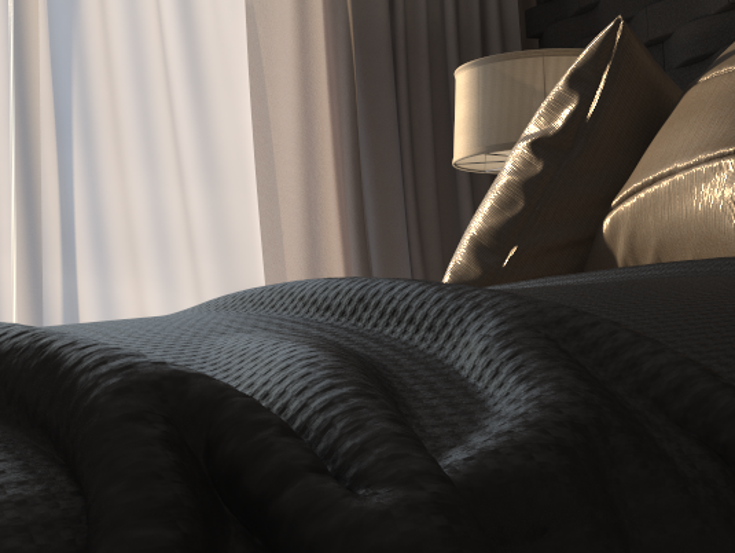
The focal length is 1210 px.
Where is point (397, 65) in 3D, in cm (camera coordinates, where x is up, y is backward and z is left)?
(69, -395, -10)

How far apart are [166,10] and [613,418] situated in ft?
11.7

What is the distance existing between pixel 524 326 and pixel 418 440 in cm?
11

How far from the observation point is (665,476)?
1.04ft

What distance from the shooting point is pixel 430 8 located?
4104mm

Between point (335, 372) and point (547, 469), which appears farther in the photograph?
point (335, 372)

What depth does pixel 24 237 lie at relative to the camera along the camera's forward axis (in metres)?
3.49

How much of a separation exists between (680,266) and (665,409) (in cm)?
45

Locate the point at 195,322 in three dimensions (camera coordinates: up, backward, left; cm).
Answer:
(-2, -56, 8)

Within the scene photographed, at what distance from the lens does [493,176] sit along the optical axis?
4131mm

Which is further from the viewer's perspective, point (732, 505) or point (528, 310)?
point (528, 310)

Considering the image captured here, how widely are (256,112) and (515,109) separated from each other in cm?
126

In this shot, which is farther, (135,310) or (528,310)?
(135,310)

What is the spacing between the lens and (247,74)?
3792 millimetres

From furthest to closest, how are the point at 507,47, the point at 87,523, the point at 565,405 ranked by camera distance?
the point at 507,47 > the point at 565,405 > the point at 87,523

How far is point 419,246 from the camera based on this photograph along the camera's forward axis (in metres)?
3.87

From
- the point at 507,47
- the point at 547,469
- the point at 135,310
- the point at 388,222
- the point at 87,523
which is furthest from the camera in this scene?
the point at 507,47

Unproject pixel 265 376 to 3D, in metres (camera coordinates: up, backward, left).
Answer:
(-0.03, -0.36, 0.03)

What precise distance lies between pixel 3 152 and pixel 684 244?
2.63m

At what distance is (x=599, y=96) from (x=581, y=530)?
1270 millimetres

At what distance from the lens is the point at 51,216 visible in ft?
11.3

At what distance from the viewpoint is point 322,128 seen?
3.78 m

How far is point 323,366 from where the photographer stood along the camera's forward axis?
0.35 m
